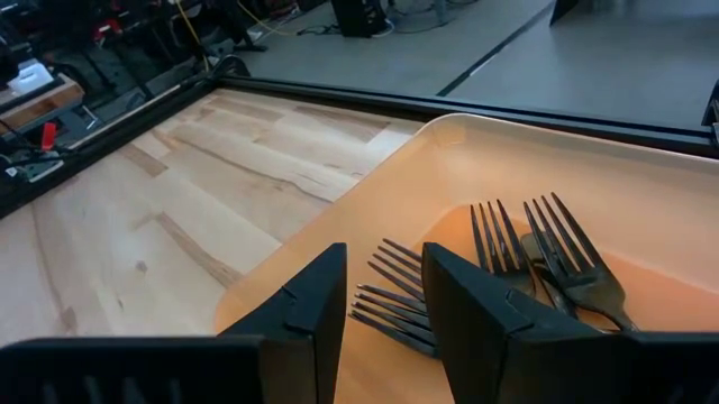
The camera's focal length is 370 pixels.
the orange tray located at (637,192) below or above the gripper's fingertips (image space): Above
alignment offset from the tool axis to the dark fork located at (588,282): Right by 0.104 meters, down by 0.047 meters
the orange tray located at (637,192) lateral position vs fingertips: Right by 0.123 meters
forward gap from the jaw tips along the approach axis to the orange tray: 0.068 meters
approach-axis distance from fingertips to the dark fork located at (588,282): 0.060 meters
